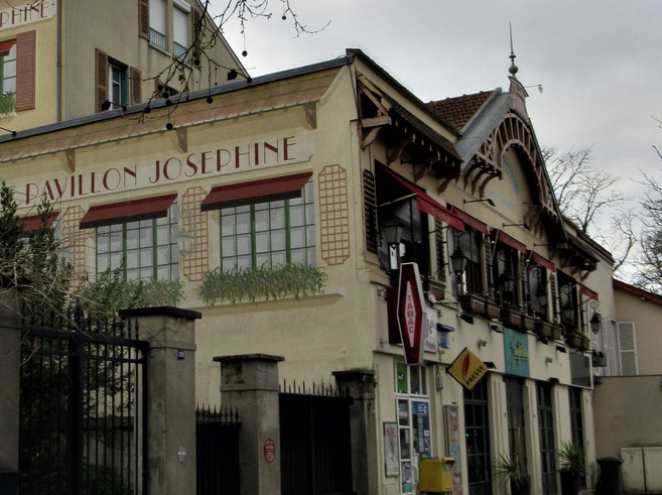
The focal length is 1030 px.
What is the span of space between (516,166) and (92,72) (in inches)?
441

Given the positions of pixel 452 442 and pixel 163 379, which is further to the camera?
pixel 452 442

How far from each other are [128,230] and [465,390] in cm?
755

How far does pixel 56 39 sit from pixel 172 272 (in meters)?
8.44

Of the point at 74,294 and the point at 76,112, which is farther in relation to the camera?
the point at 76,112

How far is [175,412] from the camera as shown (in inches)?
425

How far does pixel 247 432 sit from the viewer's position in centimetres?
1246

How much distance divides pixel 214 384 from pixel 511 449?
9.23 m

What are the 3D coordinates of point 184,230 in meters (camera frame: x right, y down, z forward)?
(-2.64, -0.31, 18.39)

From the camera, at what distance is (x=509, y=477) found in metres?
22.2

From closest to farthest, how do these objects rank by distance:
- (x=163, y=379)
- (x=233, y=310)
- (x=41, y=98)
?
(x=163, y=379) < (x=233, y=310) < (x=41, y=98)

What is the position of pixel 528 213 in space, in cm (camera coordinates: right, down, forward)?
(527, -92, 2799)

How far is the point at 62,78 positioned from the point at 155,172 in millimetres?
6339

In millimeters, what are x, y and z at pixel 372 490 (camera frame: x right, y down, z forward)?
(609, 3624, 15459)

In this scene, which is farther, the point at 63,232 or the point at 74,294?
the point at 63,232

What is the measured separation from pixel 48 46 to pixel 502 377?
13156 millimetres

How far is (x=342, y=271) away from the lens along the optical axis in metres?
16.9

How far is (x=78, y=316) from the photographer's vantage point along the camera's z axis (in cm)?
956

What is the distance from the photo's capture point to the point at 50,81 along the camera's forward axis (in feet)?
77.9

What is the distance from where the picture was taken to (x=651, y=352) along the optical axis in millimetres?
40335

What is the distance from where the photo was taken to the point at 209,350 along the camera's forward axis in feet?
58.9

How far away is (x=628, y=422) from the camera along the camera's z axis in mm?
33037

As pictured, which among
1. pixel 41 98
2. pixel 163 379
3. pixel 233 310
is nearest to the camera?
pixel 163 379
